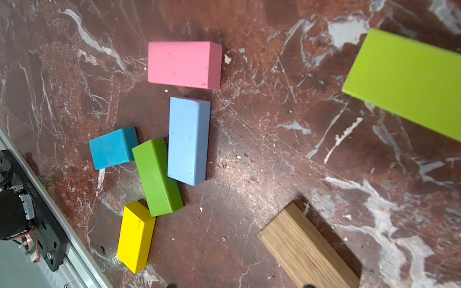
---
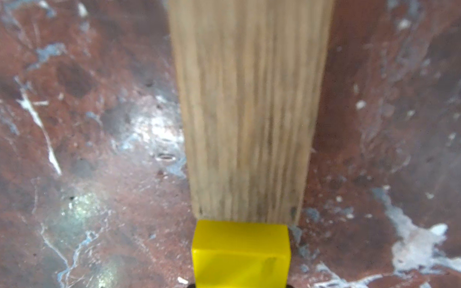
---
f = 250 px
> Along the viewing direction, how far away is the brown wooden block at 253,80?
Looks like 5.1 cm.
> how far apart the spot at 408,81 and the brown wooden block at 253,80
The distance is about 4.1 cm.
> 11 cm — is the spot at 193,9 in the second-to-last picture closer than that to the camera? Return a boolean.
false
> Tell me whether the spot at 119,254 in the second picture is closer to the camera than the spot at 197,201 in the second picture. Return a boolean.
false
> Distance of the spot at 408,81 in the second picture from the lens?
The depth is 6.2 cm.
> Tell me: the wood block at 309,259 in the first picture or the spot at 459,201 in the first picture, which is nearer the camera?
It's the spot at 459,201 in the first picture.
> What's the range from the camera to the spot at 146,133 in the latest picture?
Looks like 7.7 cm.
